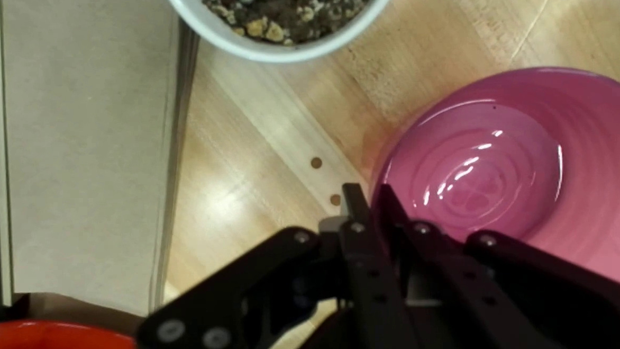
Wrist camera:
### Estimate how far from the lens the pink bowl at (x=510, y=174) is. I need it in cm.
It's about 18.4 cm away.

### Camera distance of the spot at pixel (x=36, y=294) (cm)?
Close to 23.8 cm.

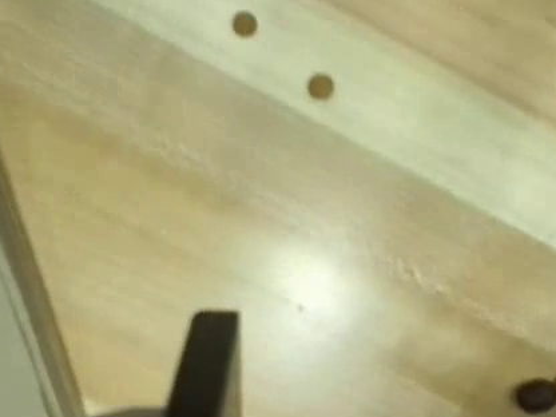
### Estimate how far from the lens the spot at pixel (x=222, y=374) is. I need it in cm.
It's about 13.2 cm away.

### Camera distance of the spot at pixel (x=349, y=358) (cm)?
Close to 25.9 cm.

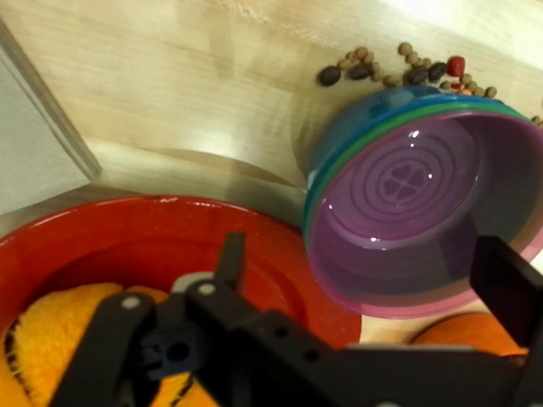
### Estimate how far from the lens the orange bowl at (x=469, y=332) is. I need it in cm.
It's about 31.2 cm away.

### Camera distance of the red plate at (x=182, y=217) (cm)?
Close to 21.5 cm.

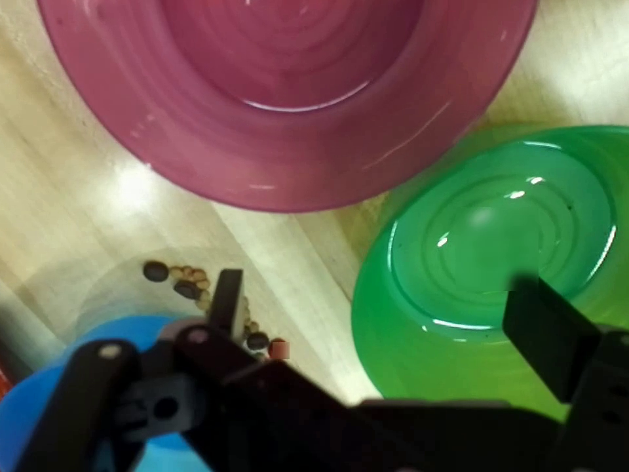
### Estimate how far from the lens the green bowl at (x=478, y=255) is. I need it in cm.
It's about 19.4 cm away.

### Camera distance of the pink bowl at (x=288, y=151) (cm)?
Close to 16.1 cm.

